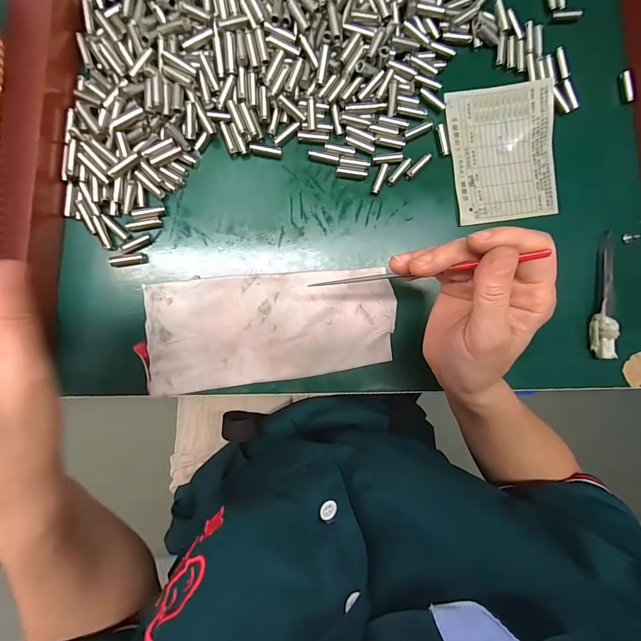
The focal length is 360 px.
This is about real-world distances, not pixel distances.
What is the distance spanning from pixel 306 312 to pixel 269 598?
0.610 feet

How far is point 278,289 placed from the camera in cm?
29.3

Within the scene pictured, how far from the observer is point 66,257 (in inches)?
11.06

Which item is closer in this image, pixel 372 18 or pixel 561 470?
pixel 372 18

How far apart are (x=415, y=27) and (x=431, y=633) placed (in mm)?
382

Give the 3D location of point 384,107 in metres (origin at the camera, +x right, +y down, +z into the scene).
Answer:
(0.051, -0.170, 0.290)

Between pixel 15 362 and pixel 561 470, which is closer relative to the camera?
pixel 15 362

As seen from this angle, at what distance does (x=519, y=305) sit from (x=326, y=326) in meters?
0.143

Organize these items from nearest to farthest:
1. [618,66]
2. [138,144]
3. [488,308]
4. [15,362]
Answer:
[15,362] < [488,308] < [138,144] < [618,66]

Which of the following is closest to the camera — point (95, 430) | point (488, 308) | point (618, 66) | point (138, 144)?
point (488, 308)

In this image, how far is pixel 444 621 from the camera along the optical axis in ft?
0.451

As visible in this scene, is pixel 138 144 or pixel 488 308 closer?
pixel 488 308

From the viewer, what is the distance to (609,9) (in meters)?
0.308

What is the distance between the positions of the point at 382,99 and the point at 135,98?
7.26 inches

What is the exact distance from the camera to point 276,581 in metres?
0.173

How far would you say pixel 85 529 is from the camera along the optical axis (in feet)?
0.706

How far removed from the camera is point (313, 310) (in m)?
0.295

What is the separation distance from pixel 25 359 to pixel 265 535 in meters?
0.144

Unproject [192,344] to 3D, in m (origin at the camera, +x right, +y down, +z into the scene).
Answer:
(-0.102, 0.019, 0.288)

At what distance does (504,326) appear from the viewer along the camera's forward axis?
19.5cm

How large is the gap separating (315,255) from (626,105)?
301 mm

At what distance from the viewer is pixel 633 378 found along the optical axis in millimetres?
326

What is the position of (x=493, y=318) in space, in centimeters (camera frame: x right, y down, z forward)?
(9.1, -0.1, 19.2)
